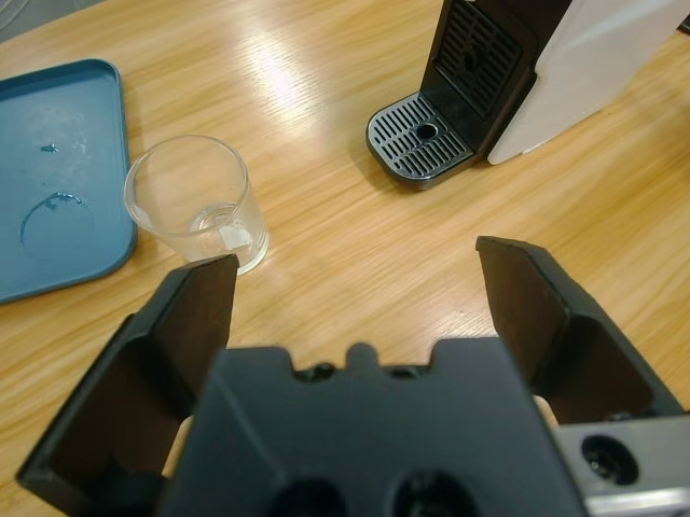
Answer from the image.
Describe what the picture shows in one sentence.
A black robotic gripper is above a light wooden table holding a clear glass, a blue tray, and a black and white machine with a slotted drip tray.

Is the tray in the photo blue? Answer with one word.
Yes

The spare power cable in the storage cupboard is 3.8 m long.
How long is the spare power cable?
The spare power cable is 3.8 m long.

What is the depth value of the cup at pixel (199,205), in inches?
10.5 inches

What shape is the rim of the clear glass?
The rim of the clear glass is round.

how far away is the spot at pixel (69,143) from the camera in this shot
Answer in inches.
11.4 inches

